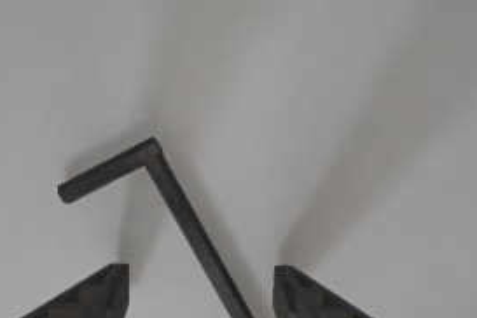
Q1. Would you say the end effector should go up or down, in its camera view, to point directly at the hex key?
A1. Up

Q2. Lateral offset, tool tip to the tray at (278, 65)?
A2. Right by 2.0 cm

